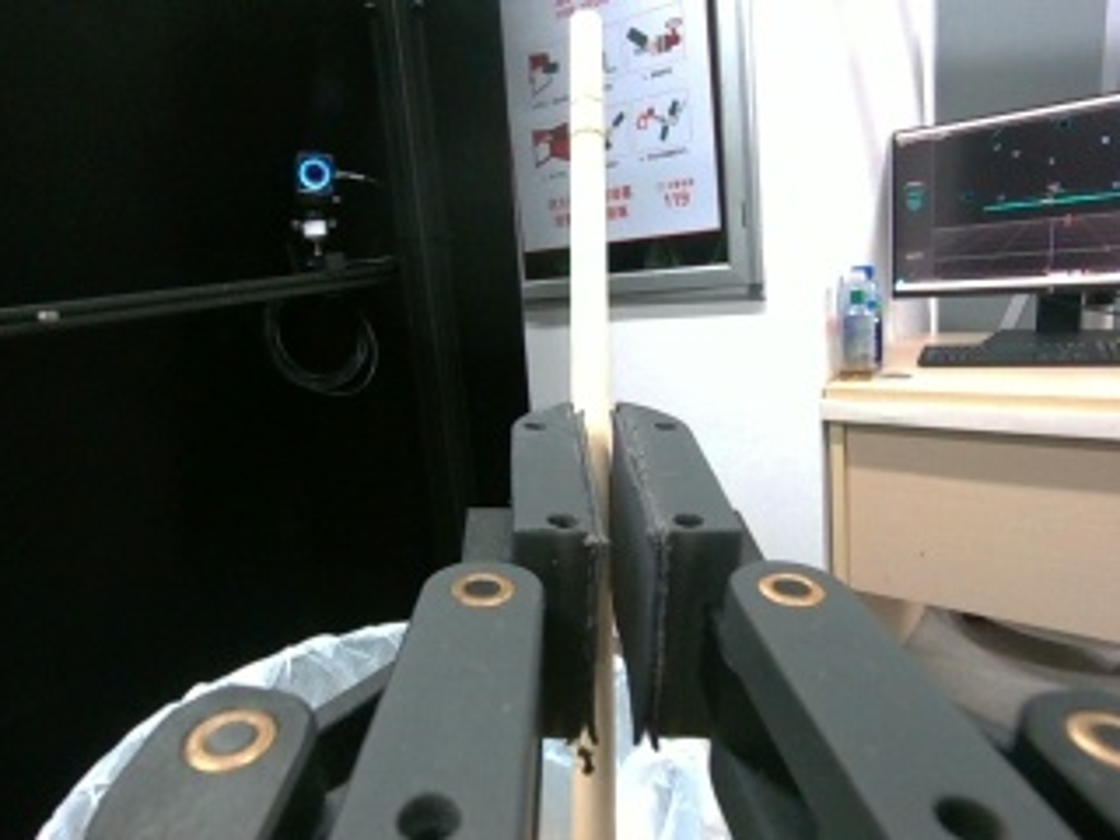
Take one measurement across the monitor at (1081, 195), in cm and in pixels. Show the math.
Physical size: about 33.1 cm
Endpoints: (1077, 102), (1086, 283)
Size in the image = sqrt((1086 - 1077)^2 + (283 - 102)^2) = 181 px
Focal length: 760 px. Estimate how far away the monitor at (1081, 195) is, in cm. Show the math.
Distance from the camera = focal length * physical size / size in the image = 760 * 33.1 / 181 = 139.0 cm
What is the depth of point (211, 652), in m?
1.40
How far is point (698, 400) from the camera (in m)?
1.56
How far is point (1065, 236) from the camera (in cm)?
142.9
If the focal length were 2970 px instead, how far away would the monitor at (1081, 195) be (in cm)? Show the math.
Distance from the camera = focal length * physical size / size in the image = 2970 * 33.1 / 181 = 543.1 cm
